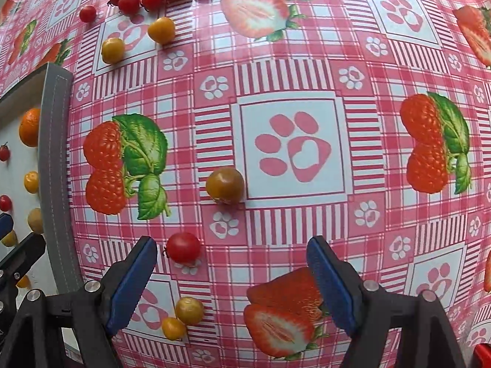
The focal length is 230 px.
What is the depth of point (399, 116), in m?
0.12
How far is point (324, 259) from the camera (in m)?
0.09
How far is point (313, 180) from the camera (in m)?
0.14
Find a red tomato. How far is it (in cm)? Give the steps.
Location: (184, 248)
Edges: (165, 248), (201, 248)
Span in the image = 201 - 165 = 36 px
Real span: about 2.3 cm
Distance from the camera = focal length * real span / span in the image = 230 * 2.3 / 36 = 14.7 cm
